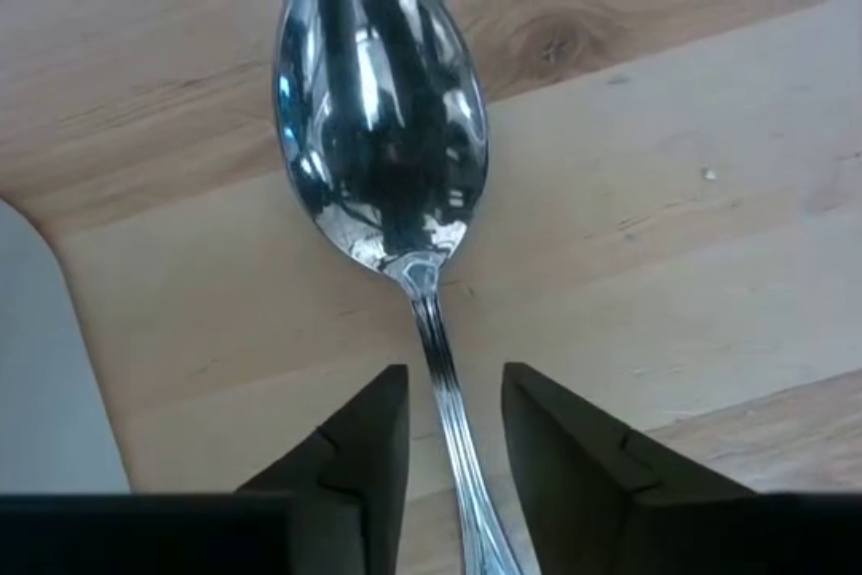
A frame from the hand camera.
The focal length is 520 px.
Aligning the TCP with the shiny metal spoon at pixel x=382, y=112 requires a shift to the left.
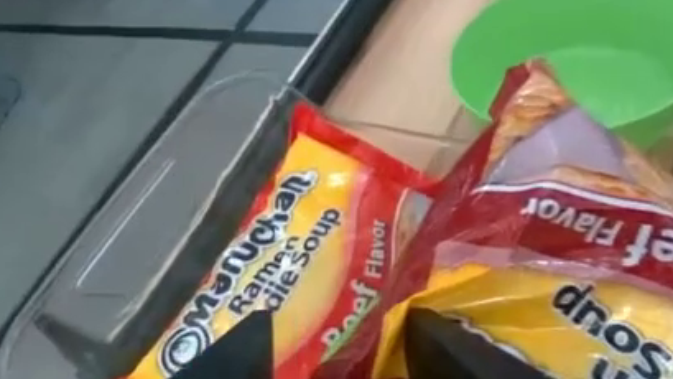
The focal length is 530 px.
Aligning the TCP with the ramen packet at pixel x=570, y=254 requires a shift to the right.
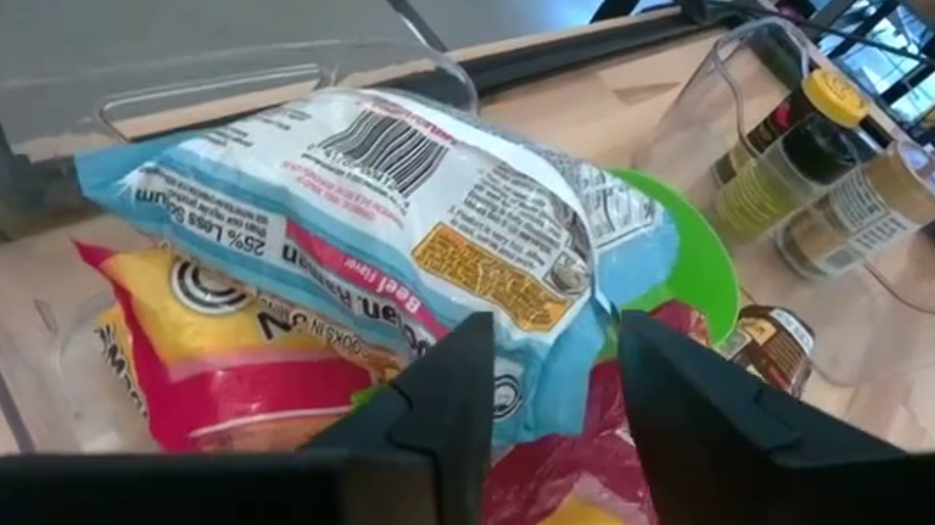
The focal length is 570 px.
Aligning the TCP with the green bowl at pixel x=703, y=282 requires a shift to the right.
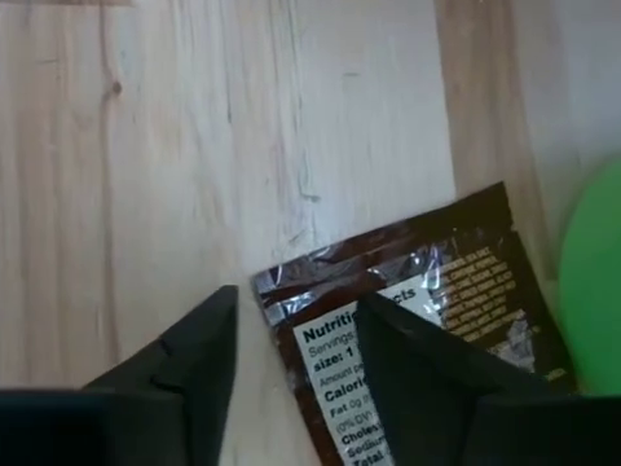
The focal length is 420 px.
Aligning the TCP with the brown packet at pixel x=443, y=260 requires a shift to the right.
